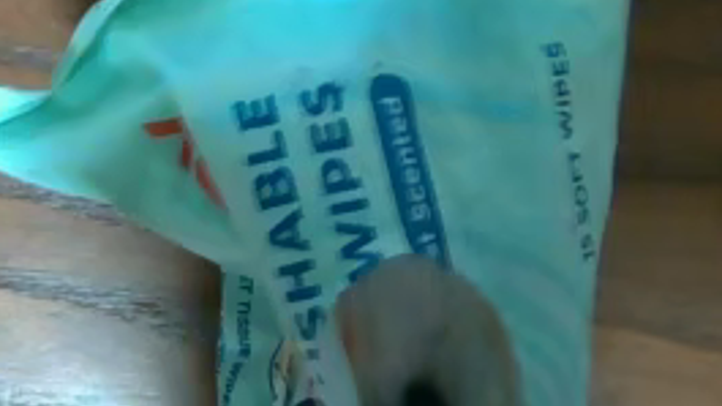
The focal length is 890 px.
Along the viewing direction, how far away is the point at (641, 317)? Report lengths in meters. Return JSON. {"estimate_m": 0.122}
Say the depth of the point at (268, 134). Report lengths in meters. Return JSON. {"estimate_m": 0.091}
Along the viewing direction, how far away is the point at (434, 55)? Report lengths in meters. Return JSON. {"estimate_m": 0.098}
